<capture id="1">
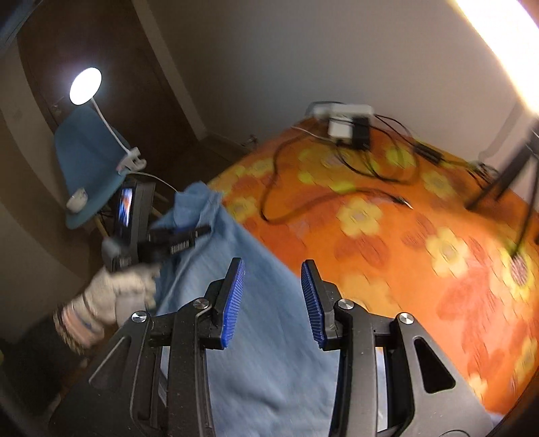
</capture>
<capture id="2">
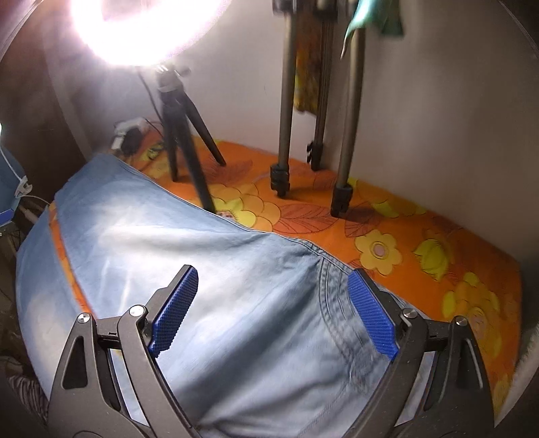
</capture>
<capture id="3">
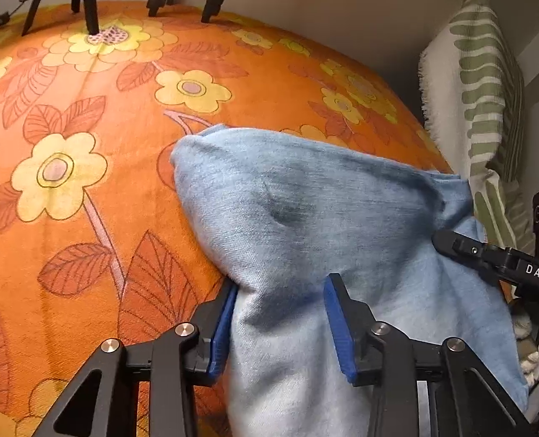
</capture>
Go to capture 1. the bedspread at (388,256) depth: 22.6 centimetres
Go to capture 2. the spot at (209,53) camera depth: 24.6 centimetres
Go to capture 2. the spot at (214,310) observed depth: 20.9 centimetres
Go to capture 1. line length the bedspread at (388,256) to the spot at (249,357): 20.1 centimetres
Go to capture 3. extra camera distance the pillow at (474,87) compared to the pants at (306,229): 26.9 centimetres
